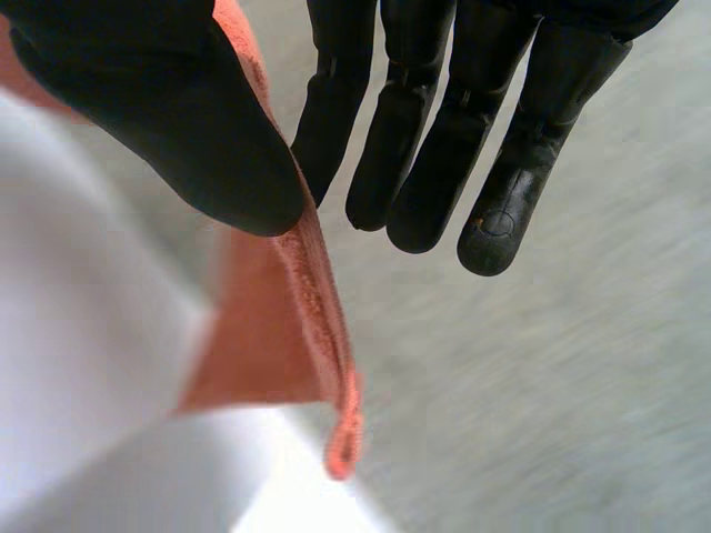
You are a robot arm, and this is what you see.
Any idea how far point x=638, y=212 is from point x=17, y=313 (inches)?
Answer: Around 28.2 inches.
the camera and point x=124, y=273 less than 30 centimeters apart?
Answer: No.
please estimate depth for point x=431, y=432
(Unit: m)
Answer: Around 0.610 meters.
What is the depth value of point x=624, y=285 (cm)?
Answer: Around 57.0 centimeters.
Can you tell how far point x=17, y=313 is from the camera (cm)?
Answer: Around 41.1 centimeters.
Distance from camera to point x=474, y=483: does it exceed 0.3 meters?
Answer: Yes.
